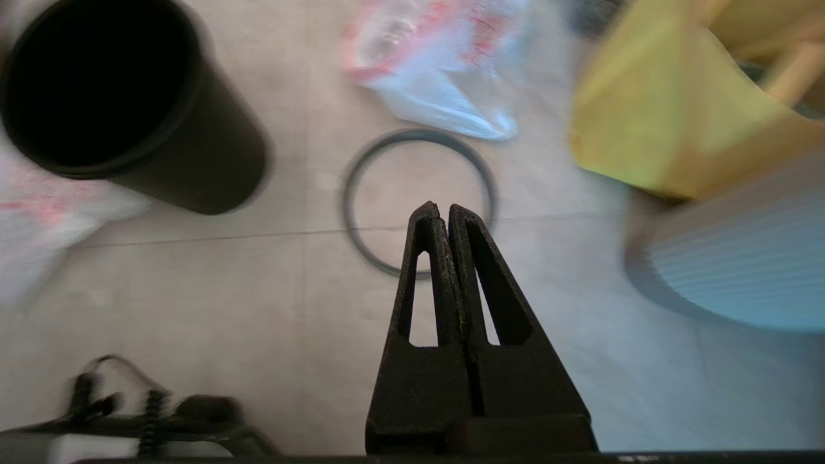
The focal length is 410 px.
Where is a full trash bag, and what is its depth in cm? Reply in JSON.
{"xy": [444, 78], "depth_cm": 61.1}
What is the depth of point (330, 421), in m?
0.627
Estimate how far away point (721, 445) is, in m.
0.592
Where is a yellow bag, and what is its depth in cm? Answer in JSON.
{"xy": [663, 122], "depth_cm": 51.9}
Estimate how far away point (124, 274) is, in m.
0.698
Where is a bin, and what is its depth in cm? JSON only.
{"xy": [213, 154], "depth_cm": 54.3}
